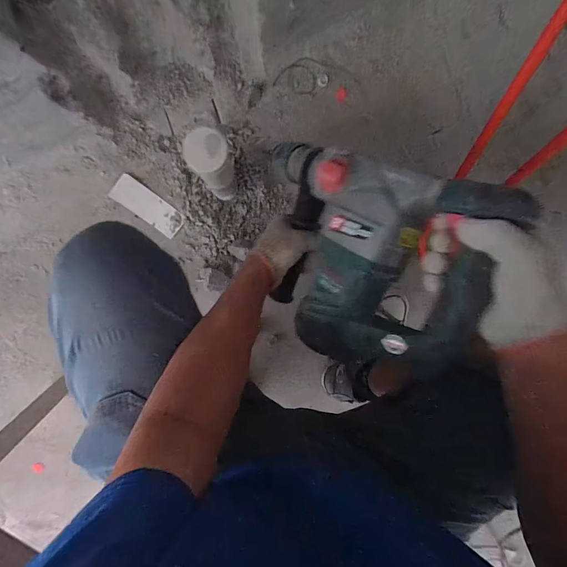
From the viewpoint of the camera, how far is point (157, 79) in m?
0.59

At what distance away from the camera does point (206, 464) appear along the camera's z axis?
11.64 inches

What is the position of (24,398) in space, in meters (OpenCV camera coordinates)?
(-0.555, 0.246, 0.695)

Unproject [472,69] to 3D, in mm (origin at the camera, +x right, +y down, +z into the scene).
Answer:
(328, -371, 563)

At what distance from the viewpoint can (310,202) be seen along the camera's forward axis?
452 millimetres

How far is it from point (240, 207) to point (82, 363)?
42.8 cm

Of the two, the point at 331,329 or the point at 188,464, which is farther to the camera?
the point at 331,329

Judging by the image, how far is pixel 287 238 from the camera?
0.45 meters

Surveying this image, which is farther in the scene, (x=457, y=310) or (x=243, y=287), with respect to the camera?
(x=243, y=287)

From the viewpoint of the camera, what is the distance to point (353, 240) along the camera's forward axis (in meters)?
0.36

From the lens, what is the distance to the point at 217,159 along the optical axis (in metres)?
0.40

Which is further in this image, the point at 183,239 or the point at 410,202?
the point at 183,239

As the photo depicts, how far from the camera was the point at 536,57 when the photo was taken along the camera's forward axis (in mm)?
374

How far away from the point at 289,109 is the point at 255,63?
10.0 centimetres

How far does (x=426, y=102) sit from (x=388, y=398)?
1.980 feet

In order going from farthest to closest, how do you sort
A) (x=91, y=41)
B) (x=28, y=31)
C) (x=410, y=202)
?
(x=91, y=41) → (x=28, y=31) → (x=410, y=202)

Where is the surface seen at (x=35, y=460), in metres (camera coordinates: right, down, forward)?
(-0.569, 0.406, 0.746)

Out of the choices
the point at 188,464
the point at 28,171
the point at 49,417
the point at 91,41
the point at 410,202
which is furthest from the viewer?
the point at 49,417

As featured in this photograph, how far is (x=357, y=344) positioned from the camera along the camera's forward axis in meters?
0.38

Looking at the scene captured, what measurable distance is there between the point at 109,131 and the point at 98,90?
0.212ft

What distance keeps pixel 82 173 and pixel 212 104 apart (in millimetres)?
275

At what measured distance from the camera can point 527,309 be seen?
26.4cm

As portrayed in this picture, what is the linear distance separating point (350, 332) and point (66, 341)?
0.31 m
